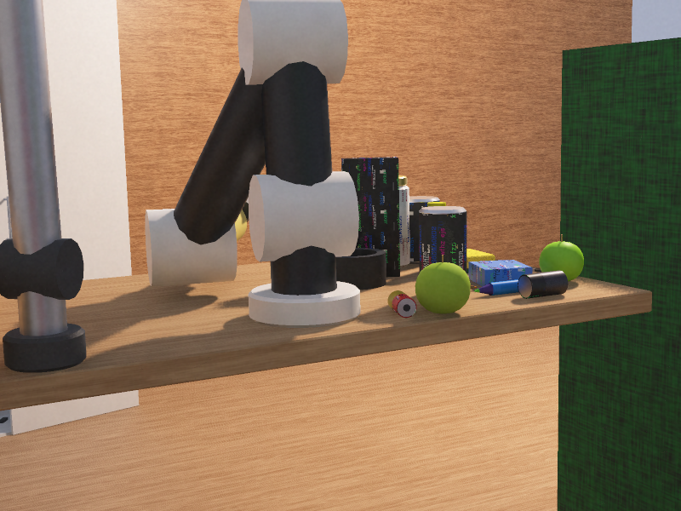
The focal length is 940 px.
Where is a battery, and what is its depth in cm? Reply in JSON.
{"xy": [542, 284], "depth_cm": 126.5}
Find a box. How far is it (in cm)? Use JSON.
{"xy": [377, 205], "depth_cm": 145.4}
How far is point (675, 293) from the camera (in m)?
1.692
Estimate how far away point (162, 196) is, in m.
4.040
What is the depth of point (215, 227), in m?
1.274
